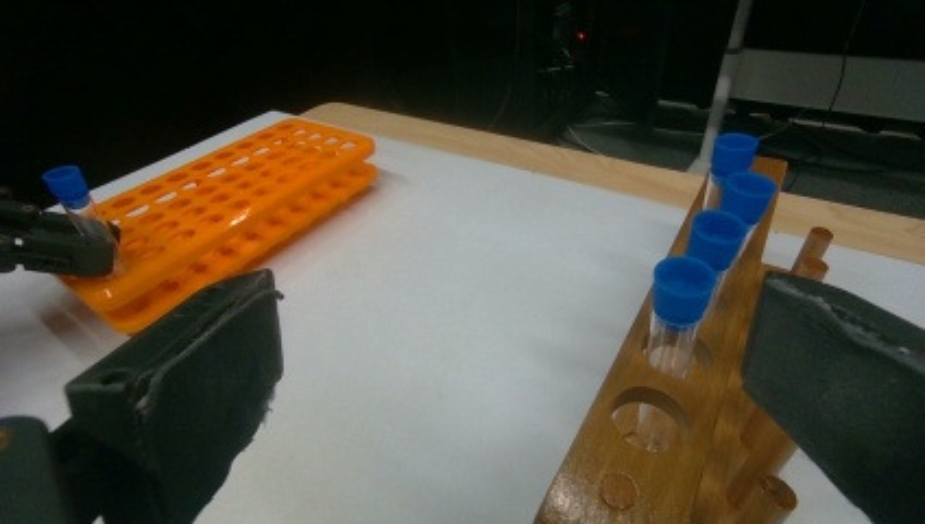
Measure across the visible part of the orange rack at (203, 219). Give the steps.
Real size ≈ 23.8 cm
Endpoints: (78, 291), (352, 134)
Apparent size = sqrt((352 - 78)^2 + (291 - 134)^2) = 316 px
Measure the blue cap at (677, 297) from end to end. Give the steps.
Real size ≈ 1.9 cm
Endpoints: (669, 321), (690, 259)
Apparent size = sqrt((690 - 669)^2 + (321 - 259)^2) = 65 px
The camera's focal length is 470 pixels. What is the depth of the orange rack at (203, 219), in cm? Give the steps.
Distance from the camera = focal length * real size / apparent size = 470 * 23.8 / 316 = 35.4 cm
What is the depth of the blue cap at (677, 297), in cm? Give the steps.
Distance from the camera = focal length * real size / apparent size = 470 * 1.9 / 65 = 13.7 cm
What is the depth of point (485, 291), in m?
0.323
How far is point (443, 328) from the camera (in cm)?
30.0
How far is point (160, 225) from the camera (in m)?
0.336
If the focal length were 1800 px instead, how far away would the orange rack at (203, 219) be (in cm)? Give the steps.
Distance from the camera = focal length * real size / apparent size = 1800 * 23.8 / 316 = 135.6 cm
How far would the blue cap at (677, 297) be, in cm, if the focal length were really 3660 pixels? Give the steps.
Distance from the camera = focal length * real size / apparent size = 3660 * 1.9 / 65 = 107.0 cm
